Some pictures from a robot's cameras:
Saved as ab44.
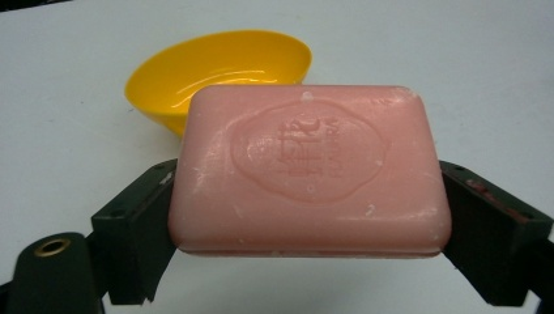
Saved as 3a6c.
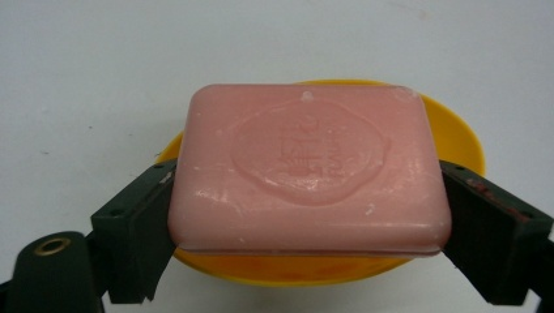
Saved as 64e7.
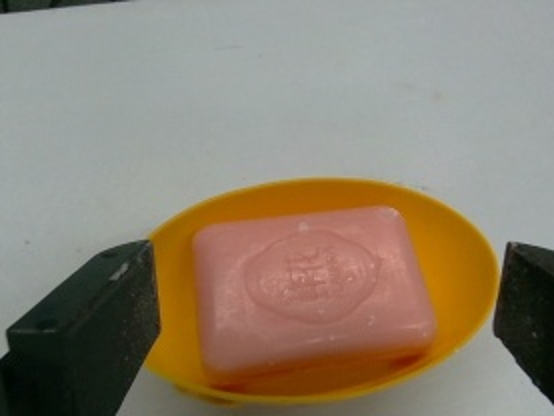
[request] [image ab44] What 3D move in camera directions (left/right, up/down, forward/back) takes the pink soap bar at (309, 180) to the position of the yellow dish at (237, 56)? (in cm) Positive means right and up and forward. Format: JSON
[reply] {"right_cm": -4.0, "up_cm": 8.6, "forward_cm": 15.3}
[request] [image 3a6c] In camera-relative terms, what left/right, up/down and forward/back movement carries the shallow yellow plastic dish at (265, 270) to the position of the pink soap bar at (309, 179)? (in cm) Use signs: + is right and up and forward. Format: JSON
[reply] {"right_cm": 1.2, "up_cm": 3.4, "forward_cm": -2.5}
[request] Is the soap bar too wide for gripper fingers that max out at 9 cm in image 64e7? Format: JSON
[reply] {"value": false}
